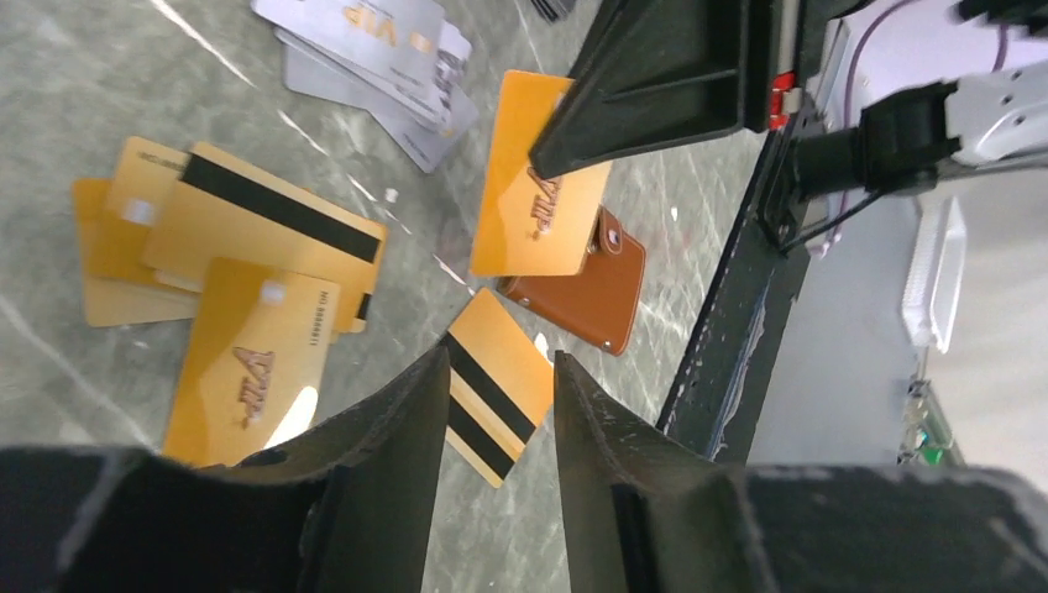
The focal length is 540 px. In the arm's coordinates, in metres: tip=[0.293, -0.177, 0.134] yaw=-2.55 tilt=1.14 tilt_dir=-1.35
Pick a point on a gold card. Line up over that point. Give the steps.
Gold card: pixel (252, 367)
Where the gripper would land: (340, 361)
Offset right in the picture ≈ -0.039 m
Offset up in the picture ≈ -0.003 m
Picture right, in the arm's axes = (cos(yaw), sin(yaw)) = (cos(-2.55), sin(-2.55)) = (-0.830, -0.558)
Picture up, in the arm's axes = (-sin(yaw), cos(yaw)) = (0.558, -0.830)
Move = offset right * picture right + offset up * picture up = -0.039 * (-0.830, -0.558) + (-0.003) * (0.558, -0.830) = (0.031, 0.024) m
Target = tip + move = (0.293, -0.177) + (0.031, 0.024) = (0.324, -0.153) m
Distance to move = sqrt(0.031^2 + 0.024^2) = 0.039 m
Lined up already (within 0.02 m)? 0.039 >= 0.02, so no
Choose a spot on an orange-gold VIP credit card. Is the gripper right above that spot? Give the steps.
Orange-gold VIP credit card: pixel (536, 222)
Where the gripper would land: (340, 361)
Offset right in the picture ≈ 0.050 m
Offset up in the picture ≈ 0.058 m
Picture right, in the arm's axes = (cos(yaw), sin(yaw)) = (cos(-2.55), sin(-2.55)) = (-0.830, -0.558)
Picture up, in the arm's axes = (-sin(yaw), cos(yaw)) = (0.558, -0.830)
Move = offset right * picture right + offset up * picture up = 0.050 * (-0.830, -0.558) + 0.058 * (0.558, -0.830) = (-0.009, -0.076) m
Target = tip + move = (0.293, -0.177) + (-0.009, -0.076) = (0.284, -0.253) m
Distance to move = sqrt((-0.009)^2 + (-0.076)^2) = 0.077 m
Lined up (within 0.02 m)? 0.077 >= 0.02, so no
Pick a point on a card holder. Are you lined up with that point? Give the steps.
Card holder: pixel (587, 302)
Where the gripper would land: (340, 361)
Offset right in the picture ≈ 0.149 m
Offset up in the picture ≈ 0.039 m
Picture right, in the arm's axes = (cos(yaw), sin(yaw)) = (cos(-2.55), sin(-2.55)) = (-0.830, -0.558)
Picture up, in the arm's axes = (-sin(yaw), cos(yaw)) = (0.558, -0.830)
Move = offset right * picture right + offset up * picture up = 0.149 * (-0.830, -0.558) + 0.039 * (0.558, -0.830) = (-0.102, -0.116) m
Target = tip + move = (0.293, -0.177) + (-0.102, -0.116) = (0.191, -0.293) m
Distance to move = sqrt((-0.102)^2 + (-0.116)^2) = 0.154 m
Lined up (within 0.02 m)? 0.154 >= 0.02, so no
